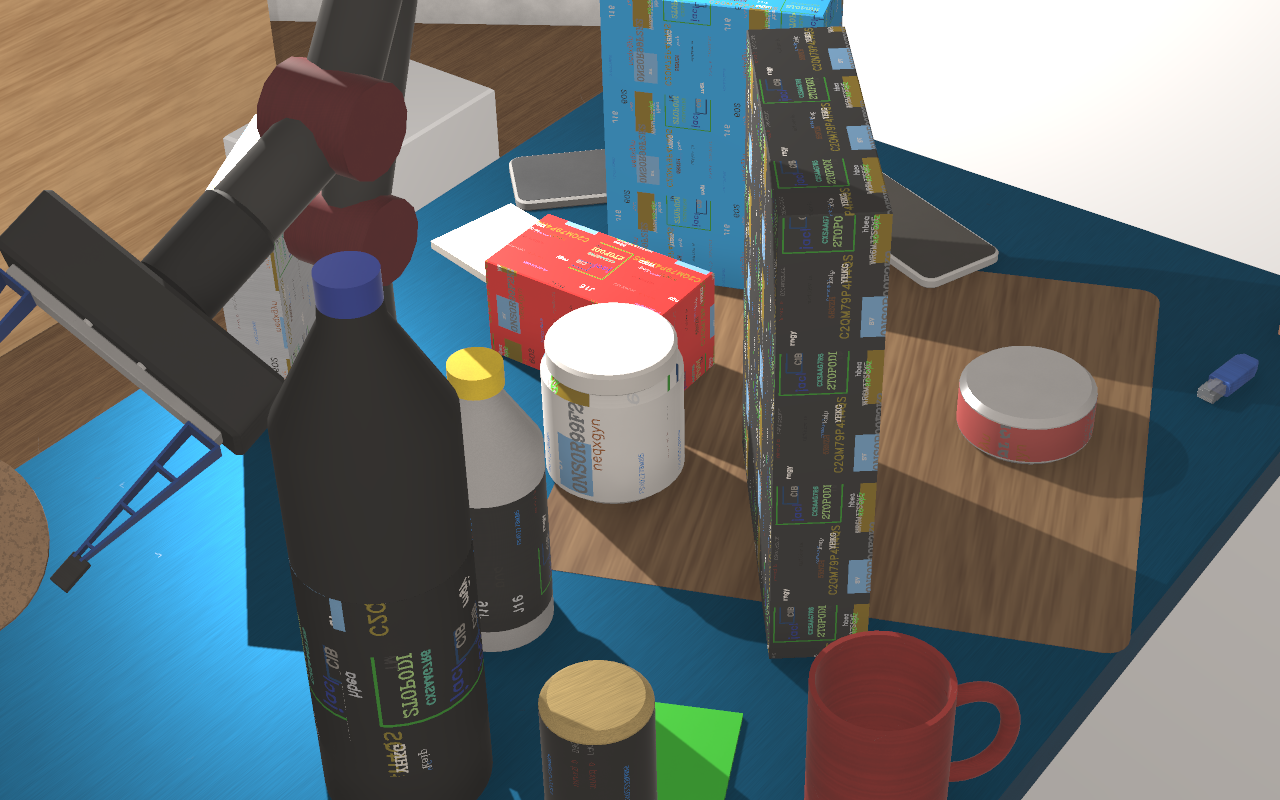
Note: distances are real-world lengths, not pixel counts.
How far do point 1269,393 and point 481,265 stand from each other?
53.9 cm

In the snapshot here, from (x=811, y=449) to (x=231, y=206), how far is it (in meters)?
0.32

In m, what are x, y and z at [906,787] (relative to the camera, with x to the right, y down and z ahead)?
(0.128, 0.186, 0.996)

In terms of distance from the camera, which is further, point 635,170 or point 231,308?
point 635,170

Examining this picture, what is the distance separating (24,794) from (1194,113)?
1.02 meters

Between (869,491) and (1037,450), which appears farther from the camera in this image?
(1037,450)

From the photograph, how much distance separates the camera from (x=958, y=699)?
101.2cm

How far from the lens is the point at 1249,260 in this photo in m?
1.66

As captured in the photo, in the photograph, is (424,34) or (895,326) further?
(424,34)

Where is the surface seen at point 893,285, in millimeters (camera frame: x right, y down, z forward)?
(176, -79, 1442)

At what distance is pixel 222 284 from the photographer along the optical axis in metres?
1.04

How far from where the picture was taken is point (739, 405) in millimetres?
1335

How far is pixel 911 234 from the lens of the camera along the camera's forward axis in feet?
4.85

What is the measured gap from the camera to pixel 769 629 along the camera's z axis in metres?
1.14

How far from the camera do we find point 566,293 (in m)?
1.32

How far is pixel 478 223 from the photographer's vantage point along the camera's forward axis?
1.51 m

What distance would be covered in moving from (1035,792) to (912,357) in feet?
2.98
